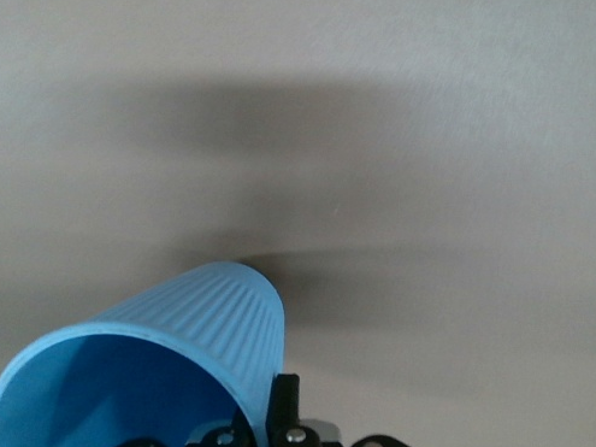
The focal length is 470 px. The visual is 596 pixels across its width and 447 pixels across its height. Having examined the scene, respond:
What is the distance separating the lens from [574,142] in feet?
0.690

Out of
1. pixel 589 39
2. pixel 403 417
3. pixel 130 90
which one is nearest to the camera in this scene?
pixel 589 39

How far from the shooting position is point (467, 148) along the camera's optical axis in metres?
0.217

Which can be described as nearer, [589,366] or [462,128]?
[462,128]

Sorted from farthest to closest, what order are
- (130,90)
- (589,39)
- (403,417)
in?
(403,417) > (130,90) > (589,39)

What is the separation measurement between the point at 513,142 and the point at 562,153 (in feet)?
0.076

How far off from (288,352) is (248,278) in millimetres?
68

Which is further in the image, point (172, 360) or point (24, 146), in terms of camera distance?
point (24, 146)

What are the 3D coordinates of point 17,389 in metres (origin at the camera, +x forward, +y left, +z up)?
(0.128, 0.078, -0.046)

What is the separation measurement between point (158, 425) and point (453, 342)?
0.151m

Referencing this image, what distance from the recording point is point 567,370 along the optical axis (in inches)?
9.41

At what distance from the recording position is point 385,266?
23.7 centimetres

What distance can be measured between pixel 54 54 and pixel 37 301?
0.449 feet

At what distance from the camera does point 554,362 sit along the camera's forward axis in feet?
0.783

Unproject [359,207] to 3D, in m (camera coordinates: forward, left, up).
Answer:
(0.231, -0.030, 0.008)

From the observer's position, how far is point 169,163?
0.237 m

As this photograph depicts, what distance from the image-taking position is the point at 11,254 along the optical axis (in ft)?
0.859

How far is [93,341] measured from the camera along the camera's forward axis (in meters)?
0.159

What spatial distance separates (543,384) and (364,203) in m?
0.137

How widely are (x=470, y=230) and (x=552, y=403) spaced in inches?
4.24

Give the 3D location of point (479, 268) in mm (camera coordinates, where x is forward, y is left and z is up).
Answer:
(231, -91, -22)

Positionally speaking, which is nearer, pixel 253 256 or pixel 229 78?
pixel 229 78

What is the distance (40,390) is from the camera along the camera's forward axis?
0.138 metres
